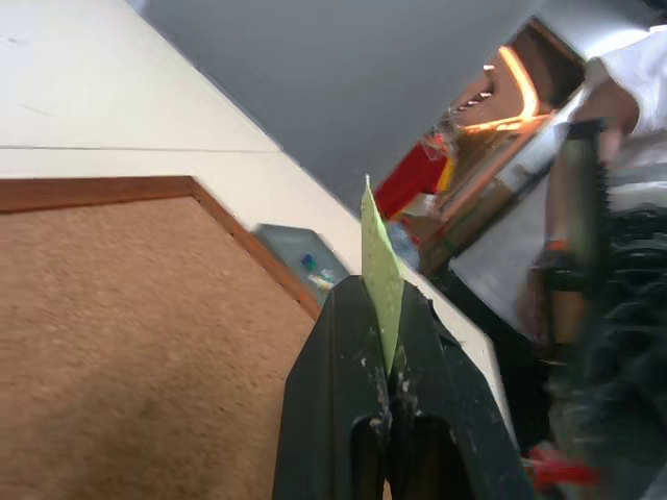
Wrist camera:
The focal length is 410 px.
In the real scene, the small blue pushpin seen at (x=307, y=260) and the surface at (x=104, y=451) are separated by 8.5 inches, point to point.
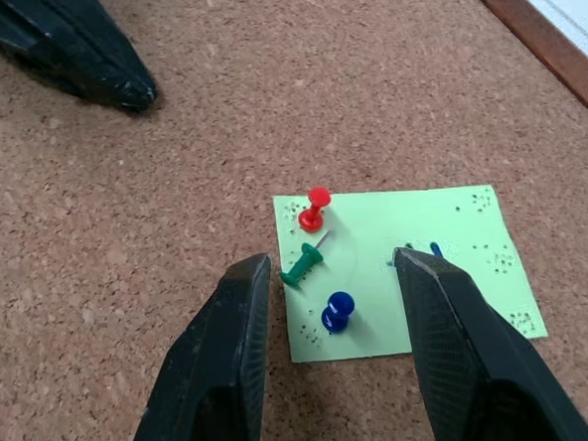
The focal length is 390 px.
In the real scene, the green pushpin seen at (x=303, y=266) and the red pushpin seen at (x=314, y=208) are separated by 0.7 inches, point to point.
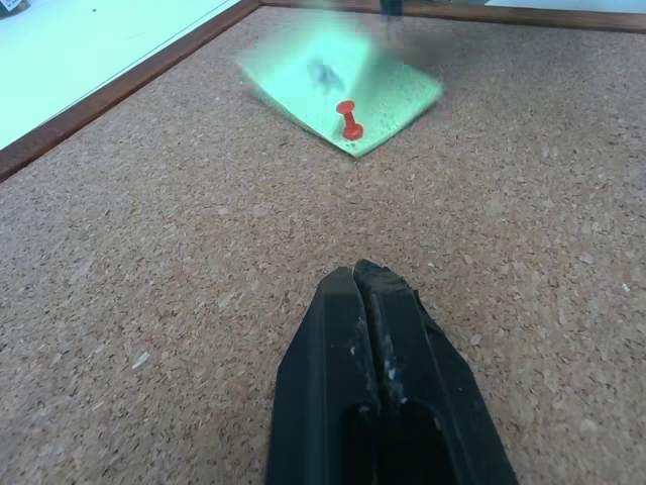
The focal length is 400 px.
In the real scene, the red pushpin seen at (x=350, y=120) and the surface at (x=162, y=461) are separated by 5.0 inches, point to point.
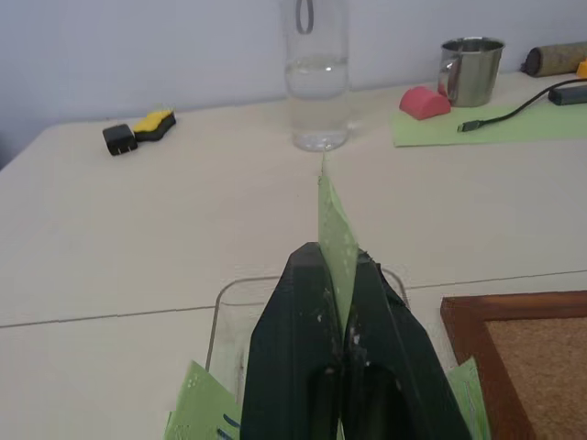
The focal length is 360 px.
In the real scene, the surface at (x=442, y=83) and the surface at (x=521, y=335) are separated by 15.6 inches, point to point.
